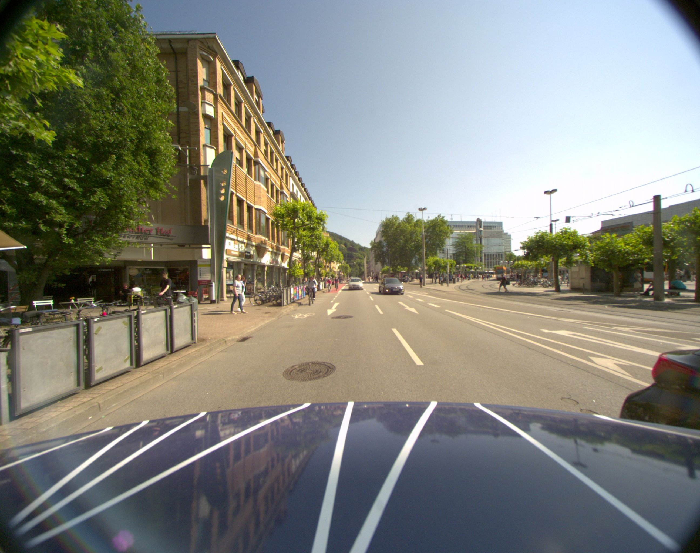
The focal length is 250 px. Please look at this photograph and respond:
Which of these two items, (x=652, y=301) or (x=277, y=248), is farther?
(x=277, y=248)

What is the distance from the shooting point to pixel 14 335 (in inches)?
287

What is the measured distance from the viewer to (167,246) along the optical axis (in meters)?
13.5

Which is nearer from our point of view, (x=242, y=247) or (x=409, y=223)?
(x=242, y=247)

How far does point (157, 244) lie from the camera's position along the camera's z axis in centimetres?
1325

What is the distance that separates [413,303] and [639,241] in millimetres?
15036

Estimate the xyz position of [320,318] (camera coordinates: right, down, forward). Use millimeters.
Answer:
(-1307, 1632, 10286)

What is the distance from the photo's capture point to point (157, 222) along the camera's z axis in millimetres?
13279

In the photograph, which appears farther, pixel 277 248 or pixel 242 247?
pixel 277 248

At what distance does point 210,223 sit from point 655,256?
2645 cm

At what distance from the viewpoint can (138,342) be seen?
4.19m

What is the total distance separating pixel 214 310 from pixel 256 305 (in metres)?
2.00

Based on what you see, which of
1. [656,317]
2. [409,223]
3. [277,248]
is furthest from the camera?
[409,223]

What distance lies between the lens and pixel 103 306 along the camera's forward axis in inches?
566

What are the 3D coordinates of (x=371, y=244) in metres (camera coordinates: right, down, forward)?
(5.71, -9.97, 70.35)

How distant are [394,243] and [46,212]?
59596 mm

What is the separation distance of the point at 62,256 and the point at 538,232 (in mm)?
30284

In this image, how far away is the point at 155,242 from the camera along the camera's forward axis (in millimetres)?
13196

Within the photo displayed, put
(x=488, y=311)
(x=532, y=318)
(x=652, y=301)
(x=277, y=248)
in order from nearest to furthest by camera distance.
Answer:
(x=532, y=318), (x=488, y=311), (x=652, y=301), (x=277, y=248)

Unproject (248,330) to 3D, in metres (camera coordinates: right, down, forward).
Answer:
(-3.43, 1.70, 8.14)

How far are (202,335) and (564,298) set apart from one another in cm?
2166

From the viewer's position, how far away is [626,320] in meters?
1.68

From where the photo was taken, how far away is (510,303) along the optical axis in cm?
1413
